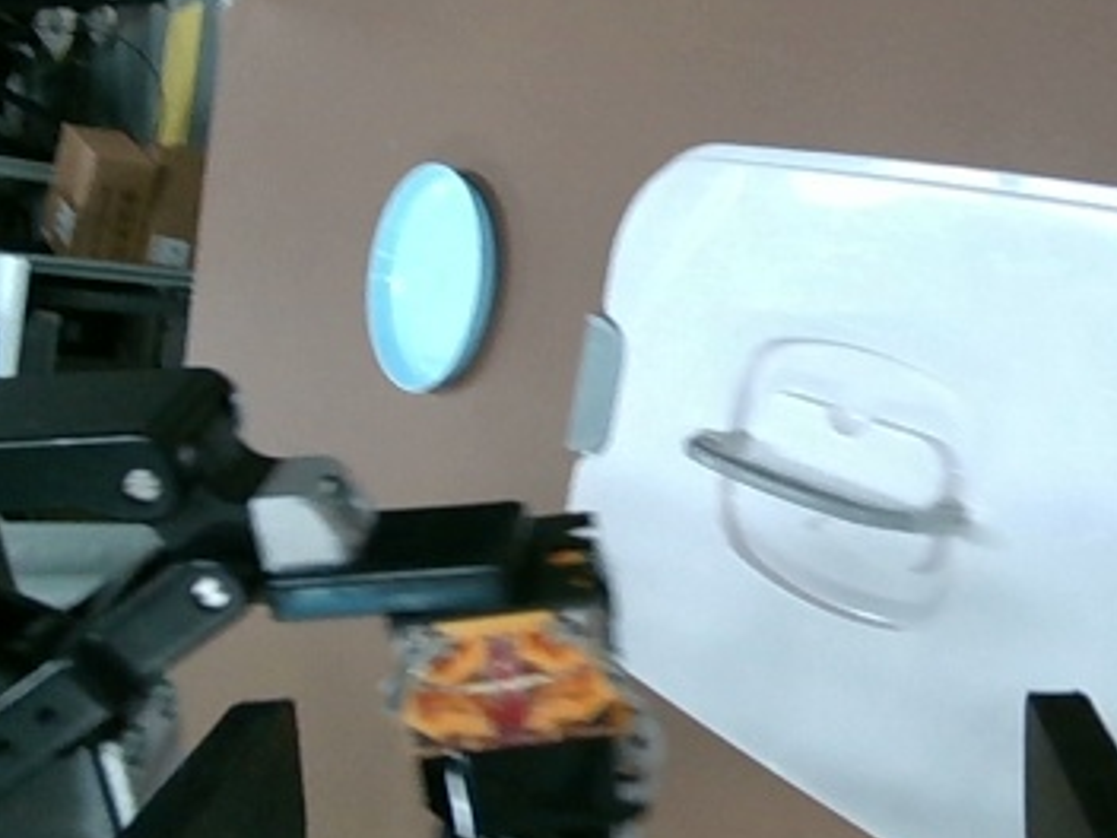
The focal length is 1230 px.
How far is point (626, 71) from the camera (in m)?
0.856
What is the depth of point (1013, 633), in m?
0.400
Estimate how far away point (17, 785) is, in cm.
25.1
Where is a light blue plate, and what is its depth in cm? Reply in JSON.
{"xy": [429, 296], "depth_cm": 101.3}
